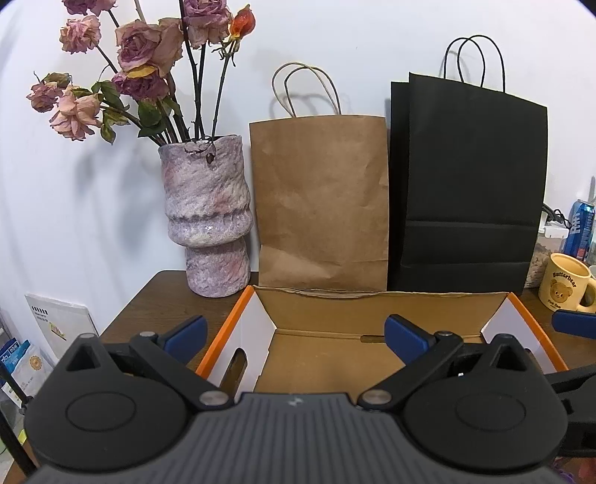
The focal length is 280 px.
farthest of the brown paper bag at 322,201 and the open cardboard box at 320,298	brown paper bag
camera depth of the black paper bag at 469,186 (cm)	32.1
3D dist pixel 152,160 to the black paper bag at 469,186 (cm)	53.3
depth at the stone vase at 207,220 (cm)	36.2
